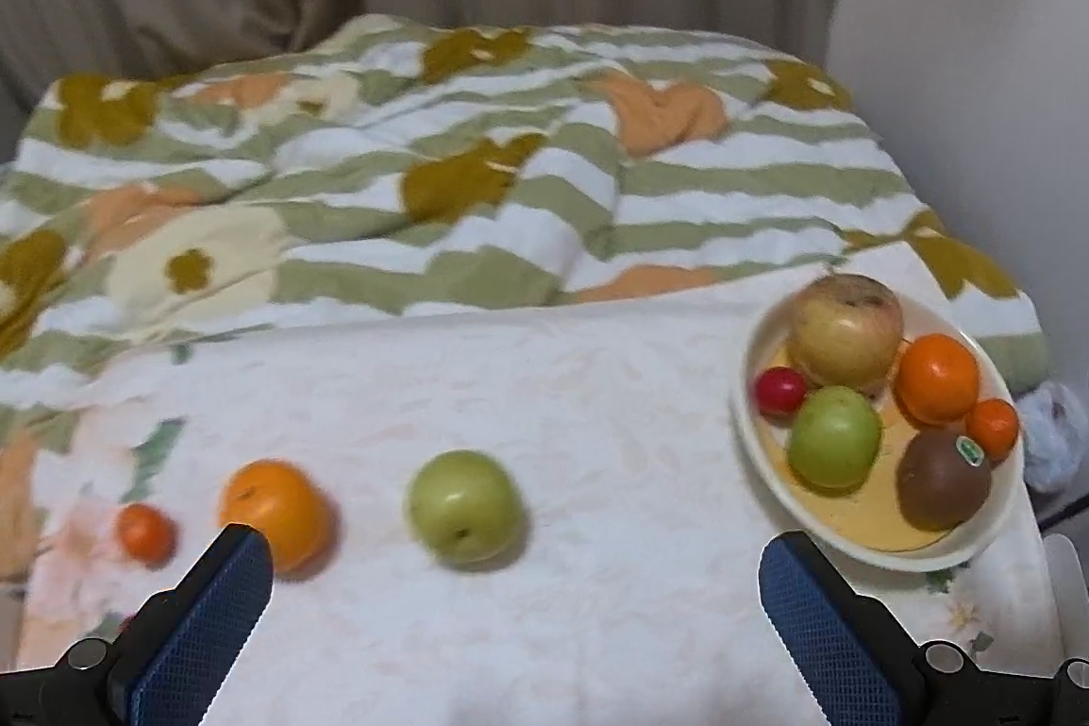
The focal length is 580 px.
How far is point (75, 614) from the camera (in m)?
0.258
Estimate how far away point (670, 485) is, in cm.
30.2
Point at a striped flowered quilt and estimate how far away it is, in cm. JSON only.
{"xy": [399, 168], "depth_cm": 75.6}
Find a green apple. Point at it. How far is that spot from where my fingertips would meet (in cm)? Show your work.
Where the fingertips would meet: pixel (518, 516), depth: about 13.1 cm
Green apple: pixel (467, 514), depth: about 25.5 cm
Ahead = object depth - fingertip depth = 25.5 - 13.1 = 12.4 cm
Right of the fingertips: about -2.3 cm
Down from the fingertips: about 3.2 cm
Straight-line distance = sqrt(ahead^2 + right^2 + down^2) = sqrt(12.4^2 + (-2.3)^2 + 3.2^2) = 13.0 cm
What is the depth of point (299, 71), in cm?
99.6
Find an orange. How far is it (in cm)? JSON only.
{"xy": [939, 369], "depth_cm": 27.9}
